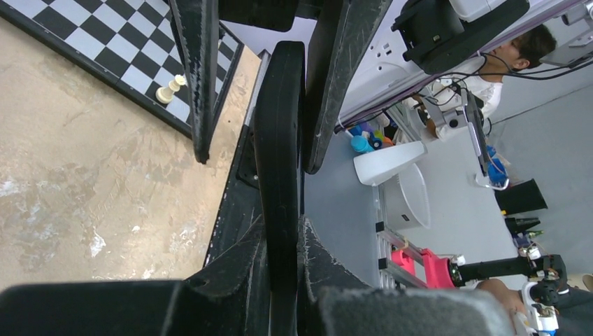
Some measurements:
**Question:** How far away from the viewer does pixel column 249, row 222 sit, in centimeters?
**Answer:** 52.9 cm

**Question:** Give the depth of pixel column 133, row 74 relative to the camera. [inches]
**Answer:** 17.3 in

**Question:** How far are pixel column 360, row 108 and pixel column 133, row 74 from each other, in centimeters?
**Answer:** 60.6 cm

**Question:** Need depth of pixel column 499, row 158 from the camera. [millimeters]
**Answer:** 2736 mm

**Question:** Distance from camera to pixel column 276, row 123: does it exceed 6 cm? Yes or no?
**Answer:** yes

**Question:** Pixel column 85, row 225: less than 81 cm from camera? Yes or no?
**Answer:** yes

